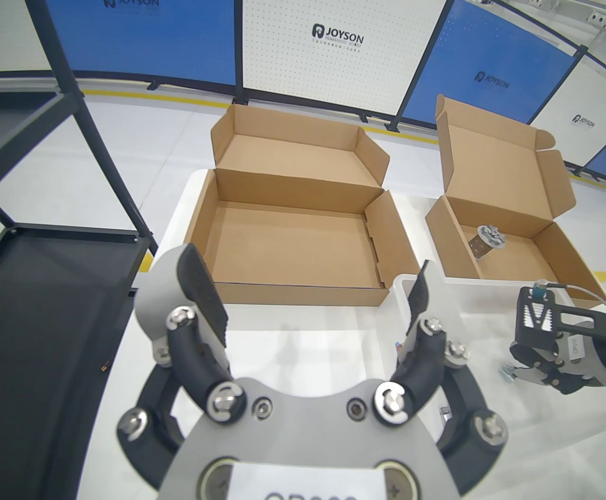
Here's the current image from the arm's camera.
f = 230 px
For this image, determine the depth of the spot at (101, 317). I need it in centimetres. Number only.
42.5
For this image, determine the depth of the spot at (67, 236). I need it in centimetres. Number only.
51.7
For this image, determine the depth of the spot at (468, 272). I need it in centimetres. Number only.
37.3
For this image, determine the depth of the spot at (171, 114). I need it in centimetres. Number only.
166.0
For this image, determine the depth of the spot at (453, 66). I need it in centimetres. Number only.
166.4
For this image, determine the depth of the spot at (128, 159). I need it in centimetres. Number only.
130.9
